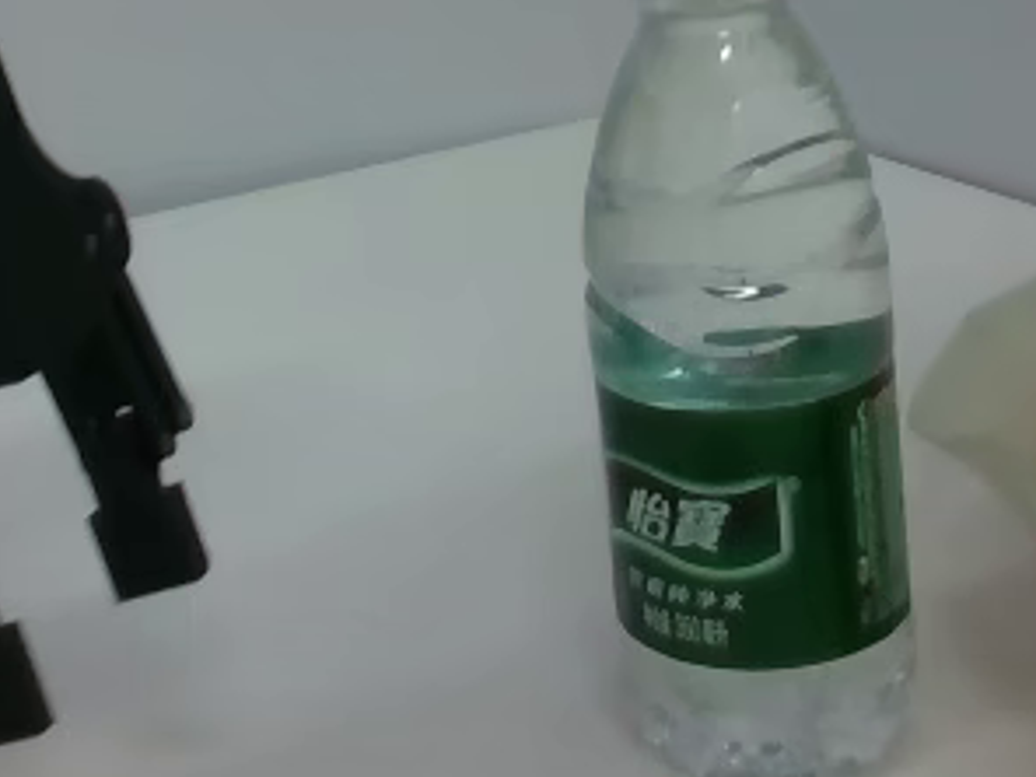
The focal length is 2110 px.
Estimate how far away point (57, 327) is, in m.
0.38
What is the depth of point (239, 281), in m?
0.79
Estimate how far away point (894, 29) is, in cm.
83.5
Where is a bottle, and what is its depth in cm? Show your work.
Pixel: (740, 260)
Opposite edges: (593, 340), (890, 321)
Size in pixels = √((890 − 593)² + (340 − 321)²) = 298 px
Physical size ≈ 5.8 cm
Distance = focal length × physical size / size in pixels = 2110 × 5.8 / 298 = 41.1 cm
